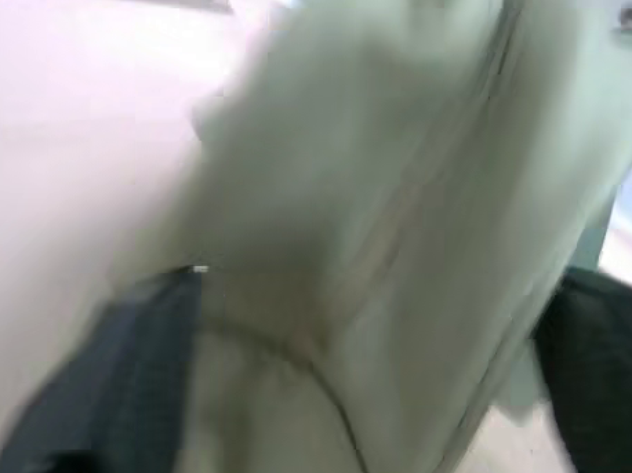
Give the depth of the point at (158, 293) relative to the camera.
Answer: 0.086 metres.
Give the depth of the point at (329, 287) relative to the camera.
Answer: 0.111 metres.
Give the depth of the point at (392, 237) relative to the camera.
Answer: 0.105 metres.
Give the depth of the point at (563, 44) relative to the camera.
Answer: 0.087 metres.
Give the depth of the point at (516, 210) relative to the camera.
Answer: 0.086 metres.
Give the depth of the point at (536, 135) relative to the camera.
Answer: 0.087 metres.
